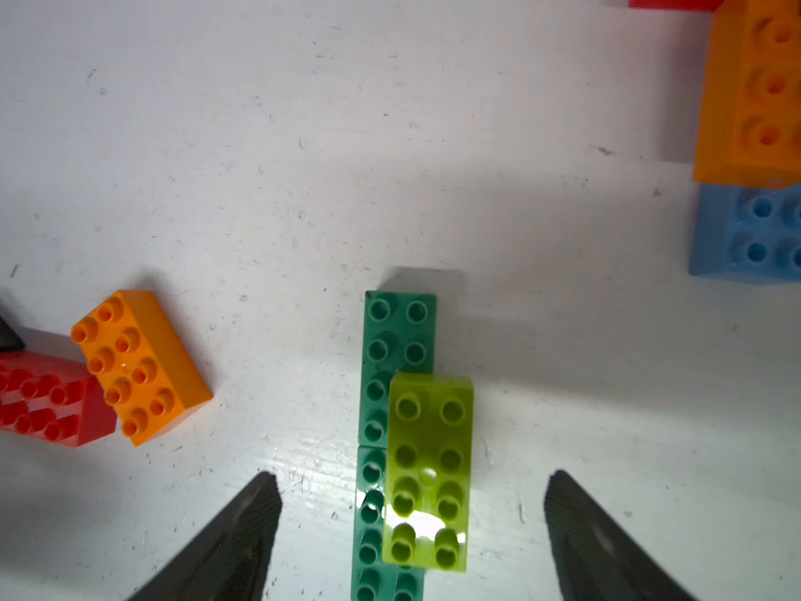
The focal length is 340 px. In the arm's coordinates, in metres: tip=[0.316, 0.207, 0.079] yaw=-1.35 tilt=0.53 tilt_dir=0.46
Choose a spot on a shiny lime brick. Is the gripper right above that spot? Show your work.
Shiny lime brick: pixel (429, 469)
Where the gripper would land: (424, 448)
Offset right in the picture ≈ 0.002 m
Offset up in the picture ≈ -0.007 m
Picture right, in the arm's axes = (cos(yaw), sin(yaw)) = (cos(-1.35), sin(-1.35)) = (0.219, -0.976)
Picture up, in the arm's axes = (-sin(yaw), cos(yaw)) = (0.976, 0.219)
Move = offset right · picture right + offset up · picture up = 0.002 · (0.219, -0.976) + (-0.007) · (0.976, 0.219) = (-0.006, -0.003) m
Goal = tip + move = (0.316, 0.207) + (-0.006, -0.003) = (0.310, 0.204) m
Distance to move = √((-0.006)² + (-0.003)²) = 0.007 m
Lined up (within 0.02 m)? 0.007 < 0.02, so yes
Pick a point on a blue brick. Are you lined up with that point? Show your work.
Blue brick: pixel (756, 234)
Where the gripper would land: (424, 448)
Offset right in the picture ≈ 0.128 m
Offset up in the picture ≈ 0.077 m
Picture right, in the arm's axes = (cos(yaw), sin(yaw)) = (cos(-1.35), sin(-1.35)) = (0.219, -0.976)
Picture up, in the arm's axes = (-sin(yaw), cos(yaw)) = (0.976, 0.219)
Move = offset right · picture right + offset up · picture up = 0.128 · (0.219, -0.976) + 0.077 · (0.976, 0.219) = (0.103, -0.108) m
Goal = tip + move = (0.316, 0.207) + (0.103, -0.108) = (0.419, 0.099) m
Distance to move = √(0.103² + (-0.108)²) = 0.149 m
Lined up (within 0.02 m)? 0.149 ≥ 0.02, so no
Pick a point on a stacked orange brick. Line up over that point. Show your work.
Stacked orange brick: pixel (772, 88)
Where the gripper would land: (424, 448)
Offset right in the picture ≈ 0.118 m
Offset up in the picture ≈ 0.119 m
Picture right, in the arm's axes = (cos(yaw), sin(yaw)) = (cos(-1.35), sin(-1.35)) = (0.219, -0.976)
Picture up, in the arm's axes = (-sin(yaw), cos(yaw)) = (0.976, 0.219)
Move = offset right · picture right + offset up · picture up = 0.118 · (0.219, -0.976) + 0.119 · (0.976, 0.219) = (0.142, -0.089) m
Goal = tip + move = (0.316, 0.207) + (0.142, -0.089) = (0.458, 0.118) m
Distance to move = √(0.142² + (-0.089)²) = 0.168 m
Lined up already (within 0.02 m)? 0.168 ≥ 0.02, so no
